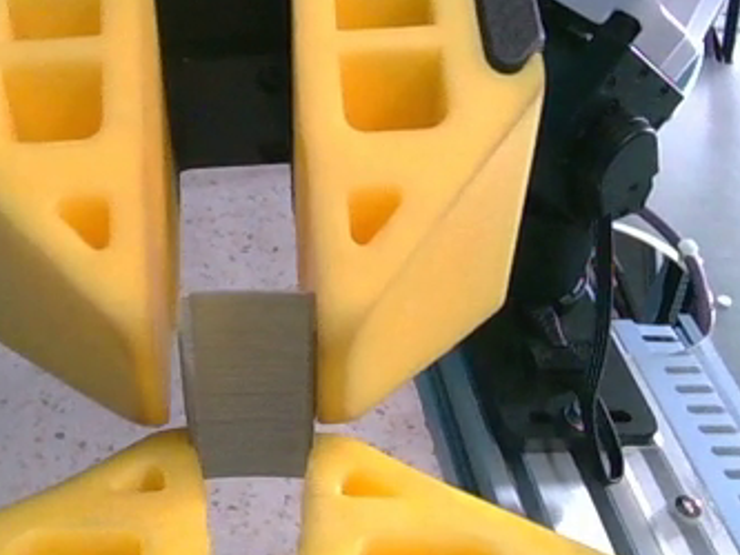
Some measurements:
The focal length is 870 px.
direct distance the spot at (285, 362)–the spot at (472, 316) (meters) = 0.023
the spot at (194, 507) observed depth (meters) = 0.076
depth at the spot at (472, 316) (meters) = 0.097
